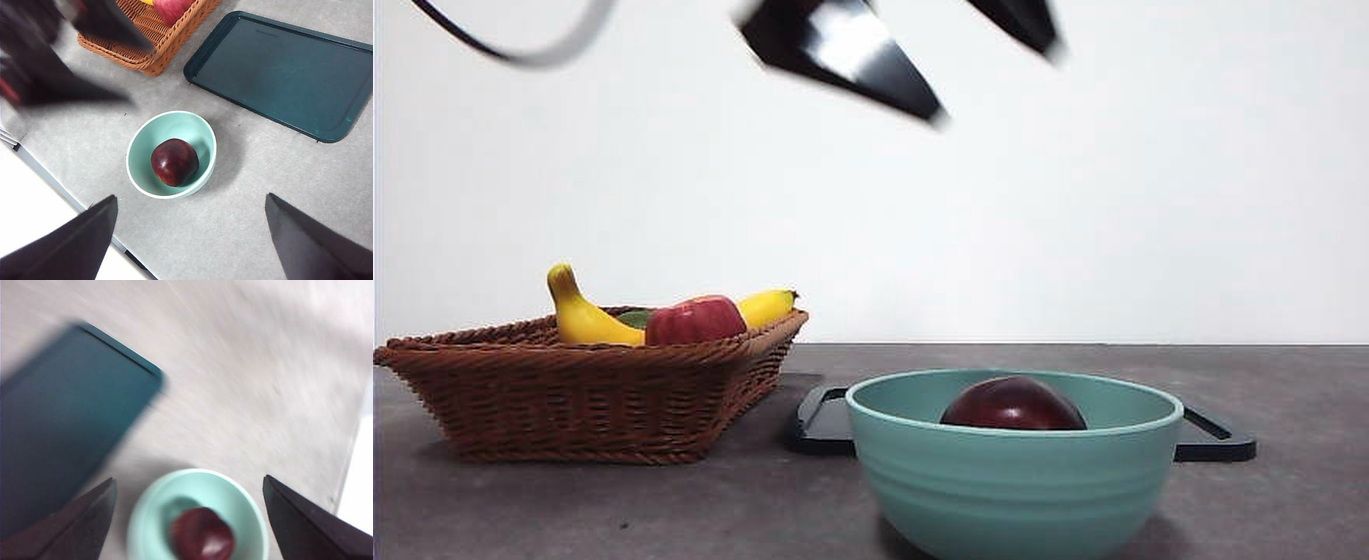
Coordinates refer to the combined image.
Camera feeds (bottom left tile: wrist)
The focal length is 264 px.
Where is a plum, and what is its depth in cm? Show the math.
Position in the image: (203, 534)
Endpoints: (172, 533), (232, 533)
Apparent span = 232 - 172 = 60 px
Physical span ≈ 5.6 cm
Distance from the camera = focal length · physical span / apparent span = 264 · 5.6 / 60 = 24.6 cm
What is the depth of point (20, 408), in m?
0.307
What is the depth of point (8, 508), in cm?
26.0
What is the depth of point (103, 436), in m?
0.310
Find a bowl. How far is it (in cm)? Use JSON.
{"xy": [152, 514], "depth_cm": 28.4}
